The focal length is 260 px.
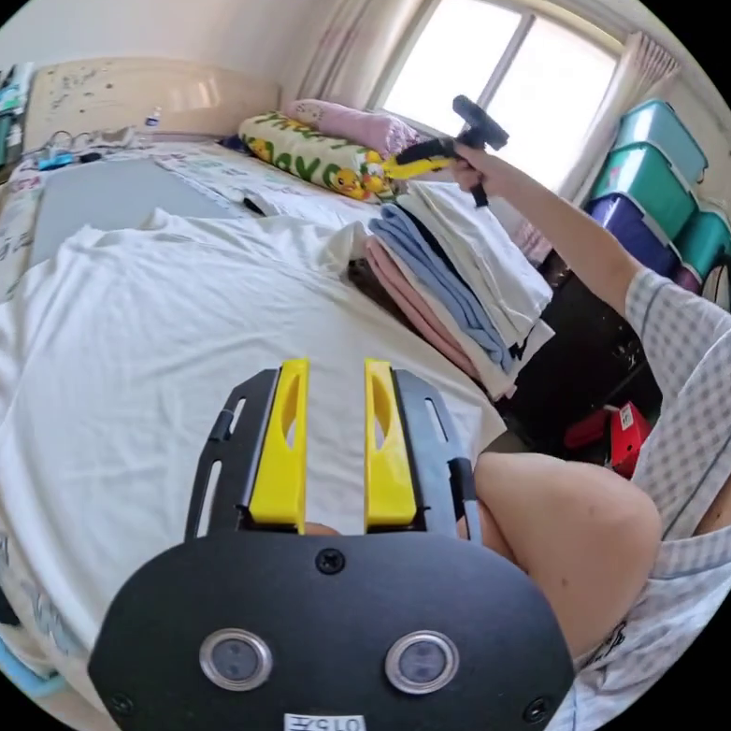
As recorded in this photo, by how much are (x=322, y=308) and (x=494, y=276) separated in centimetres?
27.7

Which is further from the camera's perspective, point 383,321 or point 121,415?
point 383,321

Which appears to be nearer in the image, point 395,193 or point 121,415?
point 121,415

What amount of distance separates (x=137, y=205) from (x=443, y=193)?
24.51 inches

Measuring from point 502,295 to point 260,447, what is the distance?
1.366ft

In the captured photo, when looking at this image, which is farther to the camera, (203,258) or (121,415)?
(203,258)

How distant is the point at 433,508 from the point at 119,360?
26.5 centimetres

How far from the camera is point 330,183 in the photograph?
99.2 cm

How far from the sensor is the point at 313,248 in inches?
18.12

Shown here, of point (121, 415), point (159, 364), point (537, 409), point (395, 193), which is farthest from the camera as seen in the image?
point (395, 193)

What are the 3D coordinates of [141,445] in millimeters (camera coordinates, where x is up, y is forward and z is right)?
(-62, 144, -163)

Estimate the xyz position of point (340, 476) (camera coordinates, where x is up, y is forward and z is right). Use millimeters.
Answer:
(-92, 206, -19)

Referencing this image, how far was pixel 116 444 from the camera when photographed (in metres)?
0.13

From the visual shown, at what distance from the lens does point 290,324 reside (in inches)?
11.73

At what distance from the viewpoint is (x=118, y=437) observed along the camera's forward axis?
136 millimetres

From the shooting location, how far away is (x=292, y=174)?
1023 millimetres

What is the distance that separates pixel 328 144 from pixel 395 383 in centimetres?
134.1

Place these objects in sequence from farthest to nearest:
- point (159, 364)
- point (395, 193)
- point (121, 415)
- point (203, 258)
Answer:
point (395, 193), point (203, 258), point (159, 364), point (121, 415)

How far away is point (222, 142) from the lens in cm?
107.7

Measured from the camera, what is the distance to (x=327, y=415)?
240 millimetres

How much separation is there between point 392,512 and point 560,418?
118.4 cm

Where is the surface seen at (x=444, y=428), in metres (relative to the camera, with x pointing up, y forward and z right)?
(-0.022, 0.089, 0.028)

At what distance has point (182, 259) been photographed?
0.957 ft
